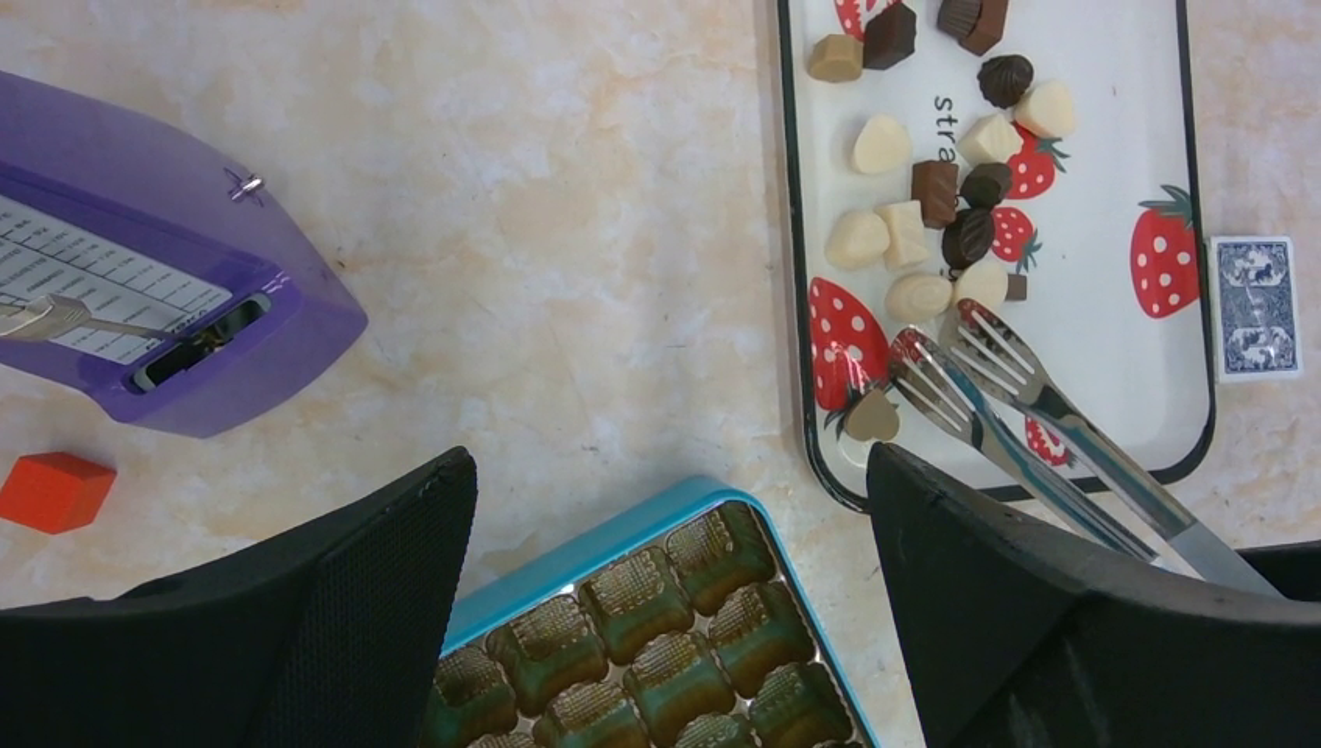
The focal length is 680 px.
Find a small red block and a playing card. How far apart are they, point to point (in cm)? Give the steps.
Small red block: at (55, 488), depth: about 27.0 cm
Playing card: at (1253, 306), depth: about 40.8 cm
Difference in the image plane: about 61.4 cm
Depth difference = 40.8 - 27.0 = 13.8 cm
Distance = sqrt(difference in the image plane^2 + depth difference^2) = sqrt(61.4^2 + 13.8^2) = 62.9 cm
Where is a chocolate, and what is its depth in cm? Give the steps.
Position in the image: (935, 218)
Edges: (934, 161), (934, 228)
Size in the image = 228 - 161 = 67 px
Actual size: about 3.6 cm
Distance = focal length * actual size / size in the image = 680 * 3.6 / 67 = 36.5 cm
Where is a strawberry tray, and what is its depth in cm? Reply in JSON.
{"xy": [1122, 141], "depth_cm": 41.2}
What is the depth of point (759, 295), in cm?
36.2
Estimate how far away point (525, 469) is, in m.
0.334
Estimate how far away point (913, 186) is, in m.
0.377
